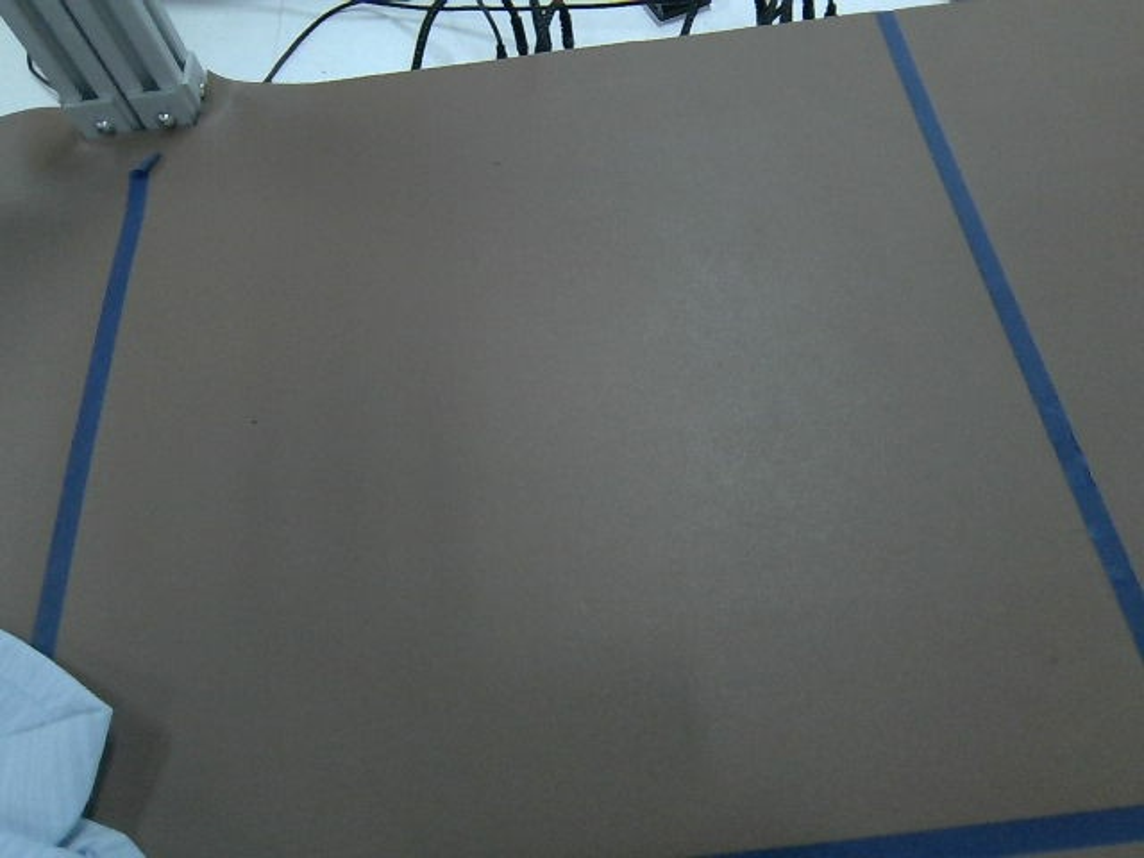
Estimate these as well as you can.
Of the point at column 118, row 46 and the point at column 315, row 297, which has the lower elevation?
the point at column 315, row 297
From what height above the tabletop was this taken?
29.7 centimeters
